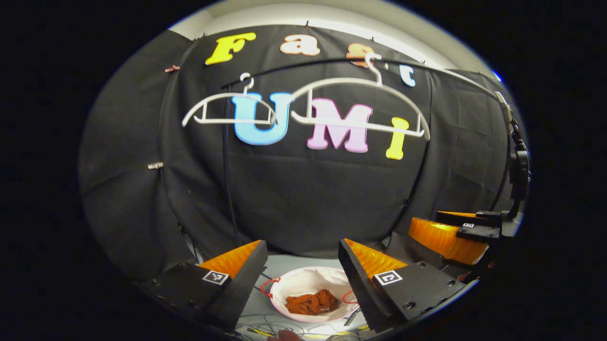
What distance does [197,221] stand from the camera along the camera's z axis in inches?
32.56

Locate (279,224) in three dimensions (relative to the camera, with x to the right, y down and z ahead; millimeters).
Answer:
(-150, 367, 894)

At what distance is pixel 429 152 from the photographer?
825 millimetres

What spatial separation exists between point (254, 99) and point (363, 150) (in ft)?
2.14

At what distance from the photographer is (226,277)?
6.5cm

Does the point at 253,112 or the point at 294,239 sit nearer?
the point at 253,112

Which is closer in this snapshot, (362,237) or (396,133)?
(396,133)

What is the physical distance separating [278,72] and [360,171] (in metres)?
0.78

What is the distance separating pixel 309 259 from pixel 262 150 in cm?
101.7

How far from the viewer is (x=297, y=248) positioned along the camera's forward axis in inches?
39.93

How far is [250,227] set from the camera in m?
0.89

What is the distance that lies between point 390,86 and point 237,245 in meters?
1.68

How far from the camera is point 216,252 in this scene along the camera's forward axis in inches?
37.16

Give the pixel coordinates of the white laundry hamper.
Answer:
(289,287)

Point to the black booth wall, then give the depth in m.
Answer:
(303, 199), 0.840 m

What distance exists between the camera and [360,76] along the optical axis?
26.75 inches

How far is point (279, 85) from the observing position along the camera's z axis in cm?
66.5

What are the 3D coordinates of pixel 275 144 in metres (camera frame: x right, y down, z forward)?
(-0.133, -0.157, 0.723)

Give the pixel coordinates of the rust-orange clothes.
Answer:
(310,302)
